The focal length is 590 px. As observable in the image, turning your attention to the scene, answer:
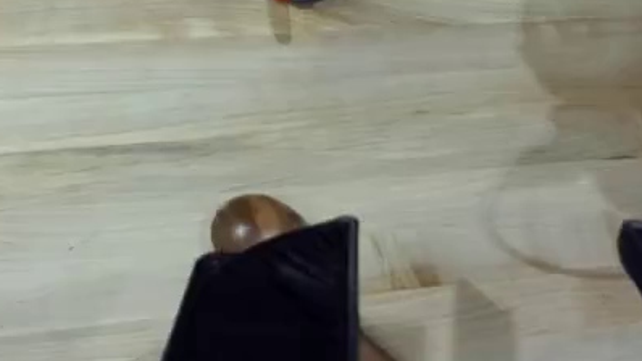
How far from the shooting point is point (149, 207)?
46.1cm

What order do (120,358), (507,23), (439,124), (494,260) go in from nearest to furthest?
(120,358) < (494,260) < (439,124) < (507,23)

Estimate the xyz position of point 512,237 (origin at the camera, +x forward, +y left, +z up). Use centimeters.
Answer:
(46.6, -15.5, -4.6)

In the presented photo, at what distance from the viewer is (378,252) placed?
45.8cm

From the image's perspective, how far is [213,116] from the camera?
0.487 m

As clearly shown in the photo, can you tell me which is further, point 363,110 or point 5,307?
point 363,110

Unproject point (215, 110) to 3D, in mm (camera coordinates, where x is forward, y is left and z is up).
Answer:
(489, 86, 57)

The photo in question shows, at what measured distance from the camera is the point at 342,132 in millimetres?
487

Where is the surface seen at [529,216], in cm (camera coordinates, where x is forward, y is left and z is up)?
(47.2, -17.2, -3.0)

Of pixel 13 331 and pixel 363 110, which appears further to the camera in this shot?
pixel 363 110

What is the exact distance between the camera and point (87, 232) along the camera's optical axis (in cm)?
45.3

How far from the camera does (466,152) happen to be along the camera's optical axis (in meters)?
0.487

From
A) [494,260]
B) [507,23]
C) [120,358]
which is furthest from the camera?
[507,23]

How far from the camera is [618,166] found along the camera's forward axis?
0.489 meters

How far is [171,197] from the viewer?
46.4 cm

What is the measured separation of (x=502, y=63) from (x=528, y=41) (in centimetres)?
3.6

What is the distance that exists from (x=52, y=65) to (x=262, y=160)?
0.188 metres

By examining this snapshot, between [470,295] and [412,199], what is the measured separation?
89 millimetres

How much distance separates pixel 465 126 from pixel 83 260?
12.59 inches

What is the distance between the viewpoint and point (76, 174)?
0.467 metres

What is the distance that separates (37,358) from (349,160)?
268 millimetres

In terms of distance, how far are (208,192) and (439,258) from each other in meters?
0.189

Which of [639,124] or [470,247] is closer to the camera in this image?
[470,247]
